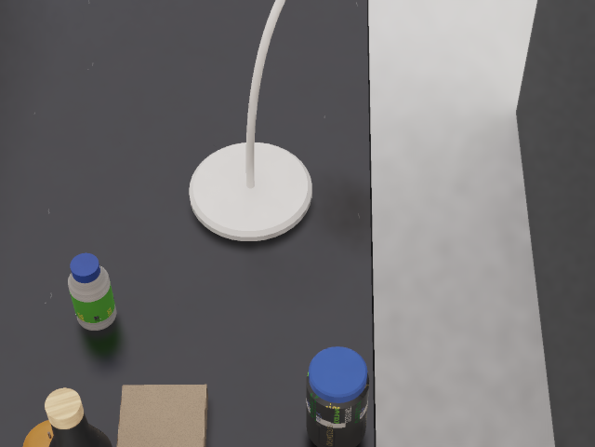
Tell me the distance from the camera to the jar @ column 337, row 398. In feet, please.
3.8 ft

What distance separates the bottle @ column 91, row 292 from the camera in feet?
4.2 ft

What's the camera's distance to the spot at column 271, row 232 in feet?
4.6 ft

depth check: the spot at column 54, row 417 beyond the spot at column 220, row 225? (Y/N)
N

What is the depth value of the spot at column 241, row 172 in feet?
4.8 ft

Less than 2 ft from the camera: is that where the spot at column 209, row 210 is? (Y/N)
N

